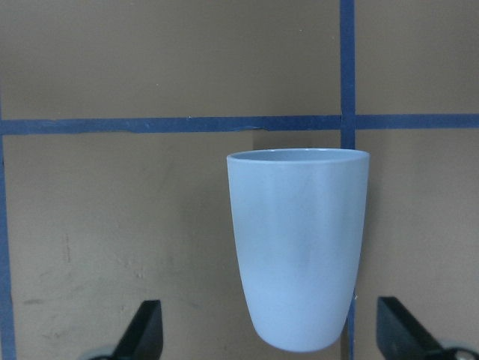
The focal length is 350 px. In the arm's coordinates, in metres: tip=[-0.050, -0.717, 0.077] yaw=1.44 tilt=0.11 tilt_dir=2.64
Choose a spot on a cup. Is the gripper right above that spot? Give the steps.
Cup: pixel (298, 247)
Spot straight below the gripper: (262, 289)
Gap right in the image ≈ 0.018 m
Gap up in the image ≈ 0.025 m
Image right, in the arm's axes = (cos(yaw), sin(yaw)) = (cos(1.44), sin(1.44)) = (0.130, 0.991)
Image up, in the arm's axes = (-sin(yaw), cos(yaw)) = (-0.991, 0.130)
Move = gap right × image right + gap up × image up = 0.018 × (0.130, 0.991) + 0.025 × (-0.991, 0.130) = (-0.022, 0.021) m
New position = tip + move = (-0.050, -0.717) + (-0.022, 0.021) = (-0.072, -0.696) m
Length of the move = √((-0.022)² + 0.021²) = 0.030 m
Lined up (within 0.02 m)? 0.030 ≥ 0.02, so no
